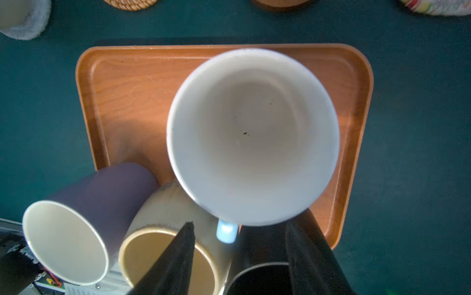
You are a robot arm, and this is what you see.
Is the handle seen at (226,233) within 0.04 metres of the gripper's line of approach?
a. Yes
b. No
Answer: a
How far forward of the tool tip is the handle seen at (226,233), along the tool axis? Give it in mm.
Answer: 11 millimetres
